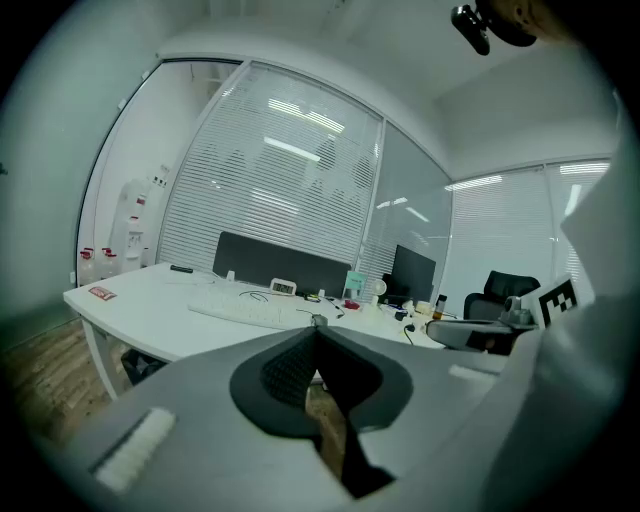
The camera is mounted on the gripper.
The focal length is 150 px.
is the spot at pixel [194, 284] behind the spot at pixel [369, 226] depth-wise No
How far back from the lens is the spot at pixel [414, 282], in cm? ~106.1 cm
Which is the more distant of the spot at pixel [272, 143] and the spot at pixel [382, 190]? The spot at pixel [382, 190]
